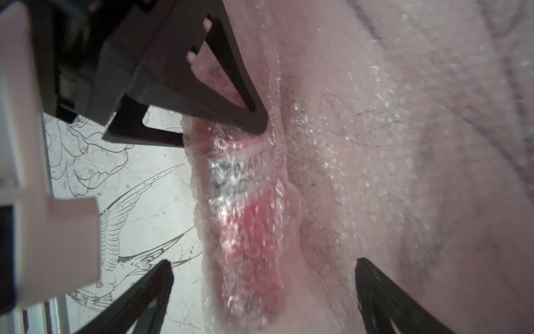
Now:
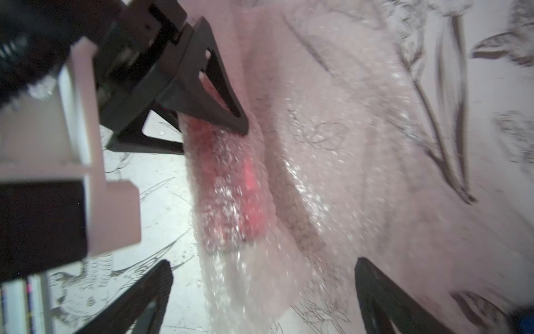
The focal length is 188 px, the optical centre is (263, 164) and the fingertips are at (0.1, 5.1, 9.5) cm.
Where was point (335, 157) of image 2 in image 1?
[379, 154]
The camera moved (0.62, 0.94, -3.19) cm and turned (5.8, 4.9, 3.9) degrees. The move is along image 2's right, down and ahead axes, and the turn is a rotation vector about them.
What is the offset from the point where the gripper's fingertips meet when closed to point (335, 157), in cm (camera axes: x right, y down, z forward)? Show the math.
Same point in image 1: (379, 154)
Lens distortion: small
With the camera's turn undone = (379, 154) rotated by (-5.8, -4.9, -3.9) degrees = (357, 166)
Parallax in x = 357 - 335 = 22 px
Pixels from centre = 357 - 263 = 94 px
Depth = (focal length · move right - pixels from centre · move ahead) / parallax = (188 · 0.62 - 94 · (-3.19)) / 22 = (116.56 - (-299.86)) / 22 = 416.42 / 22 = 18.9 cm
Right of the camera ≈ 7.4 cm
Down from the camera ≈ -0.6 cm
From the fingertips = (right, down, depth) - fingertips = (7.4, -0.6, 18.9) - (0.1, 5.1, 9.5) = (7.3, -5.7, 9.4) cm
Is that point where the fingertips would close? no
